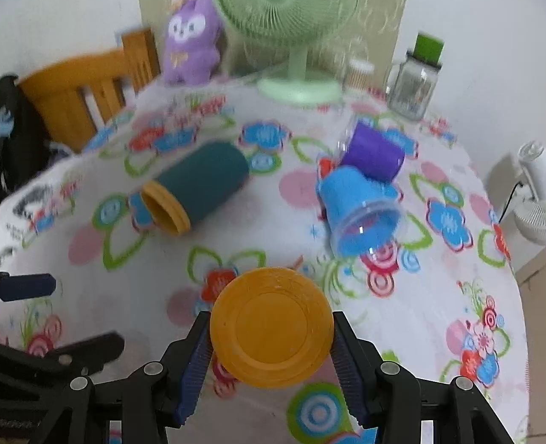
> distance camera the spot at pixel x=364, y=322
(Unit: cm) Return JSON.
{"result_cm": 21.3}
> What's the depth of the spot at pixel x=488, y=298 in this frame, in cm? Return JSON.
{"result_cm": 22.5}
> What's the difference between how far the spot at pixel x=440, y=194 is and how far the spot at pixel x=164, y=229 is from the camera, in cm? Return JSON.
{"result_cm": 5.7}
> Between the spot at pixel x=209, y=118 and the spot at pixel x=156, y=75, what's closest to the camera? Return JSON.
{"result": "spot at pixel x=209, y=118"}
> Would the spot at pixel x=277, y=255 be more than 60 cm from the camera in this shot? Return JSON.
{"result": false}
